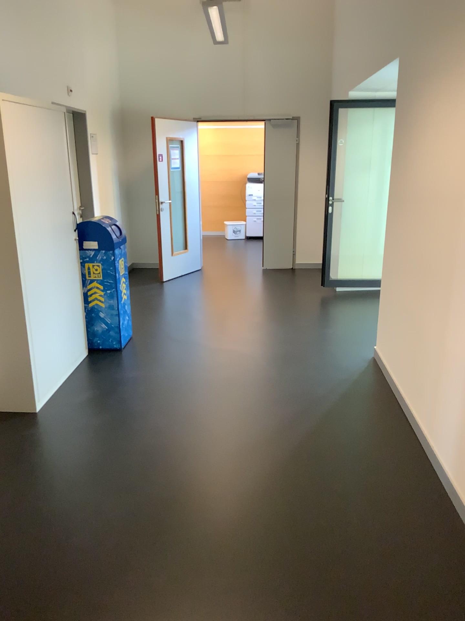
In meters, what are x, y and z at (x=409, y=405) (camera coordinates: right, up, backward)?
(1.04, -0.57, -3.03)

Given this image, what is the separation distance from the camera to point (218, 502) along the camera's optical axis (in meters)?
2.41

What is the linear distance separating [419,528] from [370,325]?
2.78 m

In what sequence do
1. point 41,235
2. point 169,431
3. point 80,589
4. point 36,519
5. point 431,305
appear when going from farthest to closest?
point 41,235 > point 169,431 > point 431,305 > point 36,519 > point 80,589

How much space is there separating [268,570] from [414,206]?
2144 millimetres

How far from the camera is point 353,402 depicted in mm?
3352

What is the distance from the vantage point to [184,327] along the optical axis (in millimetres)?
4895

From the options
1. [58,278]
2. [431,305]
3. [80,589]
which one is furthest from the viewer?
[58,278]

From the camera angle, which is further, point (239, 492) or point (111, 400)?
point (111, 400)

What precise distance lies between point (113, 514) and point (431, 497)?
1.48 metres

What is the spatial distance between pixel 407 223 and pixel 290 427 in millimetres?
1441

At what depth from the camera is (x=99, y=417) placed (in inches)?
126

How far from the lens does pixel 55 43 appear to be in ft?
15.2

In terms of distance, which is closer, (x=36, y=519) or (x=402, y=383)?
(x=36, y=519)

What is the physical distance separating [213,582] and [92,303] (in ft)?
8.83

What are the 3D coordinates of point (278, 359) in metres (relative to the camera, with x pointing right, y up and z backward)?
(0.36, -0.40, -4.09)

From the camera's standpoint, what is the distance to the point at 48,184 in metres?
3.40

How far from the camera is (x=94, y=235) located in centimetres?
407

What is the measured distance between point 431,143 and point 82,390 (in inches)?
106

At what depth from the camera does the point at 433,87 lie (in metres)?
2.70

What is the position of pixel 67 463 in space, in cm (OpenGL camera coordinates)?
(-88, -82, -273)

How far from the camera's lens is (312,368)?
12.8 ft

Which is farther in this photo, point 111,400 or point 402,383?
point 111,400
